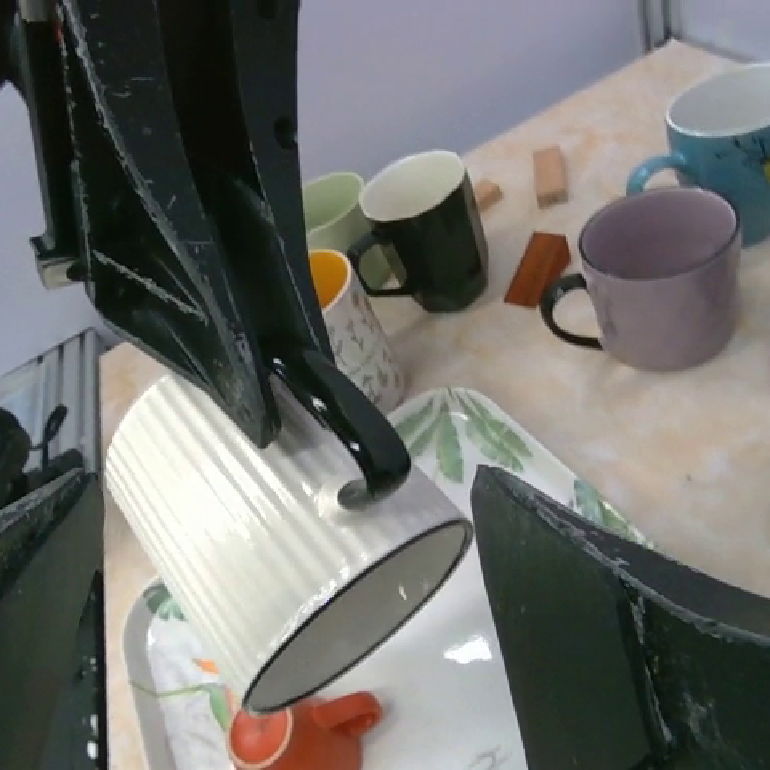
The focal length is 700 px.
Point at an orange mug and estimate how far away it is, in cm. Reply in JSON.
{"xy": [307, 737], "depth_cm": 33.9}
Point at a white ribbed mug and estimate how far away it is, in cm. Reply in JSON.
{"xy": [302, 576], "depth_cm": 17.8}
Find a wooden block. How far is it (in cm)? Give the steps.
Position in the image: (533, 265)
Opposite edges: (525, 305), (556, 235)
Apparent size = √((556 − 525)² + (305 − 235)²) = 77 px
Actual size ≈ 6.4 cm
Distance = focal length × actual size / apparent size = 700 × 6.4 / 77 = 58.2 cm
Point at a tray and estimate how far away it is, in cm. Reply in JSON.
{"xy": [433, 669], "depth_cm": 38.2}
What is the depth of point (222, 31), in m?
0.18
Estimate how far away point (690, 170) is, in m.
0.46
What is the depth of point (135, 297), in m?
0.21
